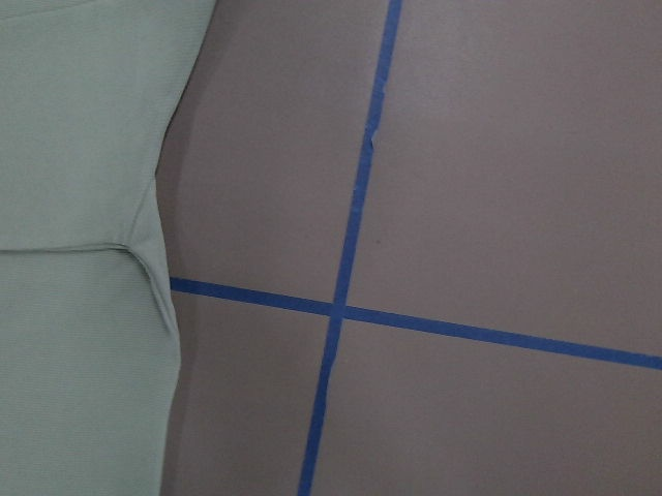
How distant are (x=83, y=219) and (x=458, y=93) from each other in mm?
298

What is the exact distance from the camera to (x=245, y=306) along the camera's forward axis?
0.361 m

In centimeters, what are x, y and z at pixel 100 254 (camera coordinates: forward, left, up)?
(35.5, 17.2, -0.6)

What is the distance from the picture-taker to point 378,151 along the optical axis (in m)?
0.365

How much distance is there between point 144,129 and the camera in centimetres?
35.6

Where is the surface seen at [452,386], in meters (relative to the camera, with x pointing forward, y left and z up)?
(0.364, -0.092, -0.107)

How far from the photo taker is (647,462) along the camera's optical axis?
36.9 centimetres

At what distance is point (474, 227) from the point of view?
1.203 feet

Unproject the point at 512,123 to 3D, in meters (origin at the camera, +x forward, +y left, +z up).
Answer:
(0.369, -0.139, 0.095)

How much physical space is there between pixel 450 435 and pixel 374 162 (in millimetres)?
216

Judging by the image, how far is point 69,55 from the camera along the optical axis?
1.177ft

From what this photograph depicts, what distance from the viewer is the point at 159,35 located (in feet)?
1.188

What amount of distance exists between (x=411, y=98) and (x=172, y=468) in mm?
333

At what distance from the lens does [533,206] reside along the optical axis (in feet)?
1.209

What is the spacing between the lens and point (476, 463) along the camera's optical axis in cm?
36.4

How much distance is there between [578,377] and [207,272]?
29.5cm

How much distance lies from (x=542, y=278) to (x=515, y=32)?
0.629 ft

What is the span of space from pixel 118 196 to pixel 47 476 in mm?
214
